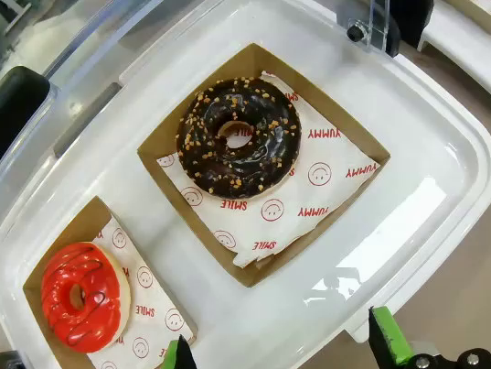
1. Should the red-iced donut at <85, 287> go left or right if it is to be horizontally centred in this photo? Format: JSON
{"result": "right"}
2. The chocolate donut at <240, 172> stays where it is. Does the red-iced donut at <85, 287> need to be moved left or right to reach it? Format: JSON
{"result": "right"}
3. With respect to the chocolate donut at <240, 172>, does the red-iced donut at <85, 287> appear down or up in the frame? Format: JSON
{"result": "down"}
4. Assess: is the chocolate donut at <240, 172> too wide for a finger spread of 20 centimetres? Format: JSON
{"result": false}
